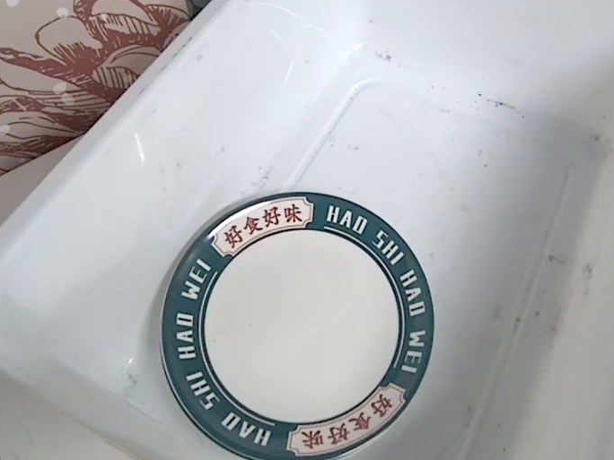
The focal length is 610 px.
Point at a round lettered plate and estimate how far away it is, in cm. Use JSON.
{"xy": [297, 304], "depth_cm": 41.7}
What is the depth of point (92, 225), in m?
0.34
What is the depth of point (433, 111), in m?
0.54
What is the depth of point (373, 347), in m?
0.40
